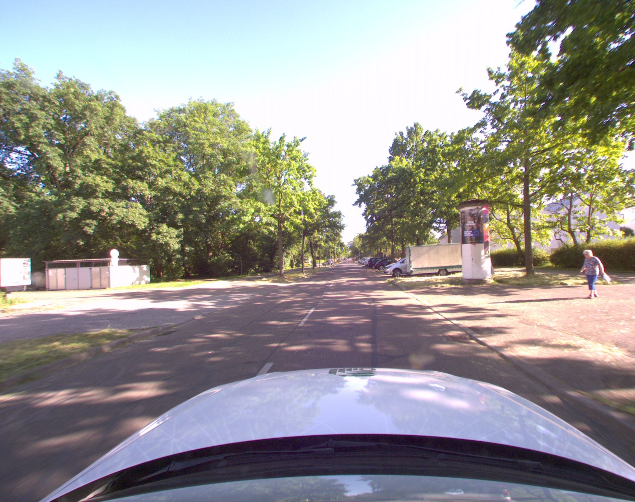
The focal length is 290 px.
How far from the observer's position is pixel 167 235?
24185mm

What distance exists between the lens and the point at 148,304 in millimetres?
12980

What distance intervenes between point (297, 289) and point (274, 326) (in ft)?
33.7

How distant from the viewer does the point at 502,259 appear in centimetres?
3010

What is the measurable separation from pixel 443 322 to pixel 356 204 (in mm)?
24353

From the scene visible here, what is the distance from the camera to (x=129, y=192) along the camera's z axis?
23.9 meters

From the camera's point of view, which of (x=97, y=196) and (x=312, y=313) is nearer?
(x=312, y=313)

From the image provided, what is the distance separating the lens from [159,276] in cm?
2906

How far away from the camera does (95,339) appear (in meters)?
6.78

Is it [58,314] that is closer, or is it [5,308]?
[58,314]

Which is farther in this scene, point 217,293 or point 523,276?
point 217,293

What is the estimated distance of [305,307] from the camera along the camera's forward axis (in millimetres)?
10054

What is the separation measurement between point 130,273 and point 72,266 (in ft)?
29.6

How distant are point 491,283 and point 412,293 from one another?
13.9 ft

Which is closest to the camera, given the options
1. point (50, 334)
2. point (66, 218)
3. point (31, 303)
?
point (50, 334)

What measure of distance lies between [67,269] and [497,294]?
2863 cm

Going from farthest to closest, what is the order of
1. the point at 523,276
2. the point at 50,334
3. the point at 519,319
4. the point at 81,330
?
the point at 523,276 > the point at 81,330 > the point at 50,334 > the point at 519,319

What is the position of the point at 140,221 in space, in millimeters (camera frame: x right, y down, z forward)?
(-13275, -2157, 23684)

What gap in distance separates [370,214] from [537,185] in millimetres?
16677

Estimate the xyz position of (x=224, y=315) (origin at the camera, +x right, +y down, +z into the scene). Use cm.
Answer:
(-296, 209, 974)

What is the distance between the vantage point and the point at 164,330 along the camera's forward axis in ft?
27.0

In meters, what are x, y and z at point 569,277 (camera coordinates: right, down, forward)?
(12.52, 1.29, 13.01)

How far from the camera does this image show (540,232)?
25.0m
